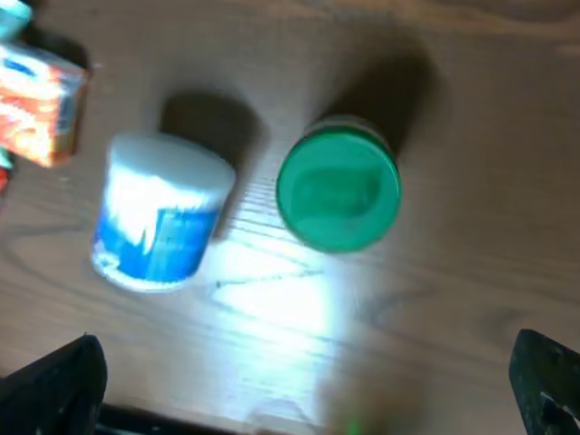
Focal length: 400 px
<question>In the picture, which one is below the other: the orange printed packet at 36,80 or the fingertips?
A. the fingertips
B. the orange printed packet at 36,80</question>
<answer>A</answer>
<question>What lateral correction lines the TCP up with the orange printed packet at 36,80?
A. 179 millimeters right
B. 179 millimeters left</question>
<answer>B</answer>
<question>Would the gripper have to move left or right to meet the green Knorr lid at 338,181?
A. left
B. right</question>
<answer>B</answer>
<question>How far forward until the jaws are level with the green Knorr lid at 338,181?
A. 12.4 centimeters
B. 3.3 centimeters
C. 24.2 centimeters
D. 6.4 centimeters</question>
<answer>A</answer>
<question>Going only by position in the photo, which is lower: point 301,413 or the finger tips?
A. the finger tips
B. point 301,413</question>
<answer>B</answer>
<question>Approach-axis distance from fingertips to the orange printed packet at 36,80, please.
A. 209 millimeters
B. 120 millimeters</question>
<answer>A</answer>
